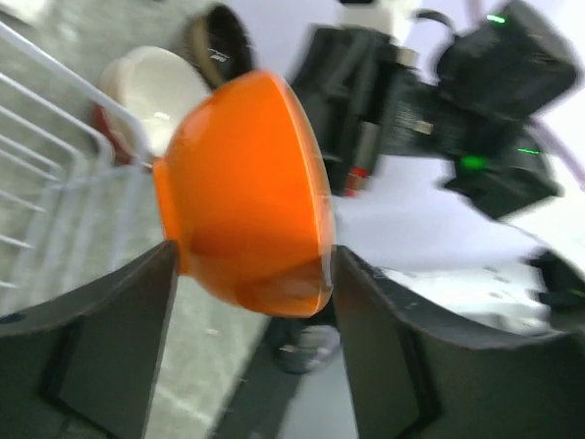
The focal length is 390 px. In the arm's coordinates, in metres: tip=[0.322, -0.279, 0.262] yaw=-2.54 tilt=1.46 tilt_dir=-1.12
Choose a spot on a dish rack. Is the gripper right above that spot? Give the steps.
Dish rack: pixel (33, 188)
Spot straight below the gripper: (254, 251)
Offset right in the picture ~ 0.003 m
Offset up in the picture ~ 0.110 m
Picture right, in the arm's axes = (cos(yaw), sin(yaw)) = (cos(-2.54), sin(-2.54)) = (-0.824, -0.566)
Picture up, in the arm's axes = (-sin(yaw), cos(yaw)) = (0.566, -0.824)
Move = offset right * picture right + offset up * picture up = 0.003 * (-0.824, -0.566) + 0.110 * (0.566, -0.824) = (0.060, -0.092) m
New position = tip + move = (0.322, -0.279) + (0.060, -0.092) = (0.382, -0.371) m
Distance to move = sqrt(0.060**2 + (-0.092)**2) = 0.110 m
Lined up (within 0.02 m)? 0.110 >= 0.02, so no
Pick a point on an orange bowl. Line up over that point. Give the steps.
Orange bowl: pixel (243, 189)
Spot straight below the gripper: (254, 251)
Offset right in the picture ~ -0.023 m
Offset up in the picture ~ 0.013 m
Picture right, in the arm's axes = (cos(yaw), sin(yaw)) = (cos(-2.54), sin(-2.54)) = (-0.824, -0.566)
Picture up, in the arm's axes = (-sin(yaw), cos(yaw)) = (0.566, -0.824)
Move = offset right * picture right + offset up * picture up = -0.023 * (-0.824, -0.566) + 0.013 * (0.566, -0.824) = (0.026, 0.002) m
New position = tip + move = (0.322, -0.279) + (0.026, 0.002) = (0.348, -0.277) m
Distance to move = sqrt(0.026**2 + 0.002**2) = 0.026 m
Lined up already (within 0.02 m)? 0.026 >= 0.02, so no
